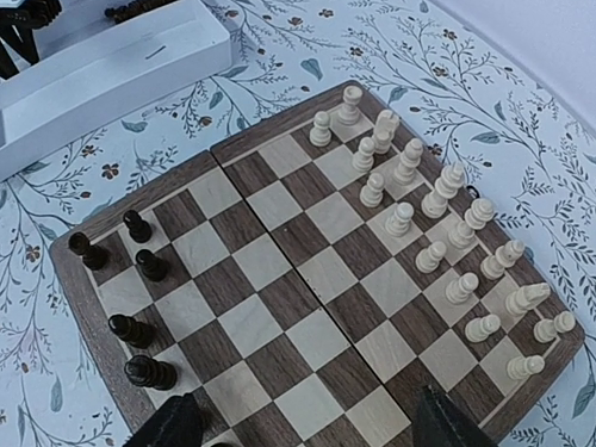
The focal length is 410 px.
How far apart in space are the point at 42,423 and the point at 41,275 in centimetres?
11.4

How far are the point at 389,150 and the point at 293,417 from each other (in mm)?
202

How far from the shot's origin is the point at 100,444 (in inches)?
8.81

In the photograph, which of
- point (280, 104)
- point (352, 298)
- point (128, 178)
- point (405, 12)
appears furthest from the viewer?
point (405, 12)

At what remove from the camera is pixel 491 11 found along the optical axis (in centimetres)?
41.1

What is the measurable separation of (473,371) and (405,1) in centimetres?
42.5

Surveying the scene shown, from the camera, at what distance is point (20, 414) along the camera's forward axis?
8.88 inches

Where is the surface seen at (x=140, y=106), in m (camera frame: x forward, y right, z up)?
(0.348, -0.147, 0.108)

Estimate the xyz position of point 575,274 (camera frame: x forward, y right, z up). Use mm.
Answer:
(288, 234, -46)

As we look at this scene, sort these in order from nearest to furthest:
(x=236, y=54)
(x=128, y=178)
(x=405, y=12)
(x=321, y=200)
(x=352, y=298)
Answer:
1. (x=352, y=298)
2. (x=321, y=200)
3. (x=128, y=178)
4. (x=236, y=54)
5. (x=405, y=12)

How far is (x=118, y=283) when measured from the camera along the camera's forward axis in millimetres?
250

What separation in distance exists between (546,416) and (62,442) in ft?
1.13

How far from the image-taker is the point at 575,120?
0.37 metres

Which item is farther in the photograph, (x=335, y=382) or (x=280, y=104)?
(x=280, y=104)

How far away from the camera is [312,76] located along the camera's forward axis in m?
0.37

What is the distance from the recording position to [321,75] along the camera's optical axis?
37.1 cm

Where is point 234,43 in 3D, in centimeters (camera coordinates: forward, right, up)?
(39.0, -6.7, 18.6)

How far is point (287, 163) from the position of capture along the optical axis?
29.4 cm

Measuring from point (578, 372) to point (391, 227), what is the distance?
195 millimetres

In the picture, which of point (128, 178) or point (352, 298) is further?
point (128, 178)

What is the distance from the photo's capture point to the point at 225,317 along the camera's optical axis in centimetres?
24.4

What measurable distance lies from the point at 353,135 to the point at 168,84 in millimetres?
177
